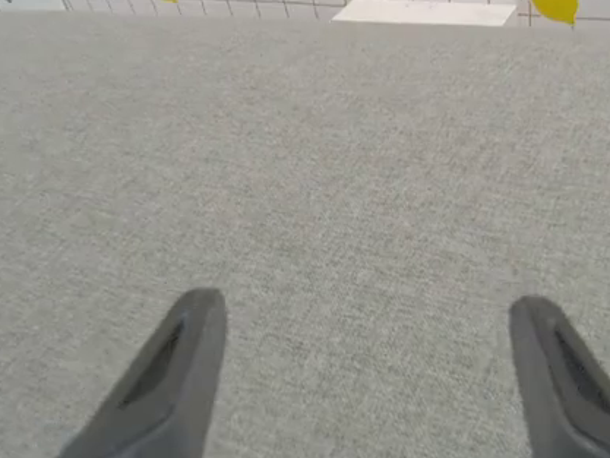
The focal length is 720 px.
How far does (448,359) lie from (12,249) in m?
0.153

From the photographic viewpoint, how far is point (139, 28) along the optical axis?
41.1cm

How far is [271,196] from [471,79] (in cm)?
9.6

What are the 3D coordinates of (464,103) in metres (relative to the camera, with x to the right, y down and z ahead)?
(0.059, -0.046, 0.261)

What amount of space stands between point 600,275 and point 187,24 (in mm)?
289

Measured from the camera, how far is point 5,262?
24.0cm

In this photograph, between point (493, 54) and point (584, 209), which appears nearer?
point (584, 209)

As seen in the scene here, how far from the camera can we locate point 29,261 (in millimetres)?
238

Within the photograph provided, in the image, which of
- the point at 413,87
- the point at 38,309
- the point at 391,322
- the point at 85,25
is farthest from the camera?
the point at 85,25

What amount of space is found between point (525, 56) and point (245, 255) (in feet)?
0.477

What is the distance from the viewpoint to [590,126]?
0.765ft

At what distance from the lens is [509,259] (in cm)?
19.1

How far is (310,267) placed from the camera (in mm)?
206

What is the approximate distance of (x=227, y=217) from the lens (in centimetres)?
23.3

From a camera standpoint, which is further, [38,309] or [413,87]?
[413,87]

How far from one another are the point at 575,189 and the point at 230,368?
0.112 meters

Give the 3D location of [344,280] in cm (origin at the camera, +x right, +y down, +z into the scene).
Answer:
(1.1, 1.4, 19.8)

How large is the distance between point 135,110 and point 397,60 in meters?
0.112

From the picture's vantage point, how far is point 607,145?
0.731 feet

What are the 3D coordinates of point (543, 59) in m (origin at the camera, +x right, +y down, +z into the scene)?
(0.093, -0.066, 0.277)

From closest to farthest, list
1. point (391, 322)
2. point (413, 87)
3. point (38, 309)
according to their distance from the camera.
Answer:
point (391, 322) < point (38, 309) < point (413, 87)

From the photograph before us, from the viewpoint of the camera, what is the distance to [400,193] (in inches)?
8.79
